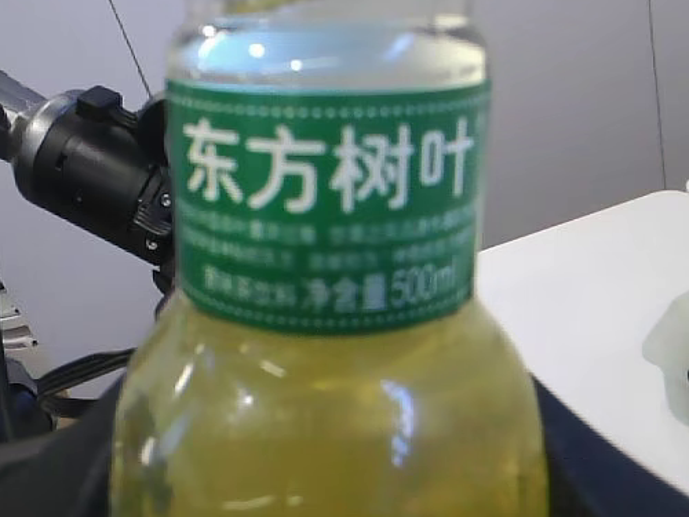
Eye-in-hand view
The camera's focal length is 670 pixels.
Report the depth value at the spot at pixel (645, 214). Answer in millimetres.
Approximately 812 mm
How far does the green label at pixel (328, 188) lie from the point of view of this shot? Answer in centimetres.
Approximately 7.0 cm
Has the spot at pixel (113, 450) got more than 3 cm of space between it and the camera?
Yes
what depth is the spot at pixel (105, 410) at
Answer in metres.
Approximately 0.096 m
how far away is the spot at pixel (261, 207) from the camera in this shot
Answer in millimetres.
Approximately 72 mm
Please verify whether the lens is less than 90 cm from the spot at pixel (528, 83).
No
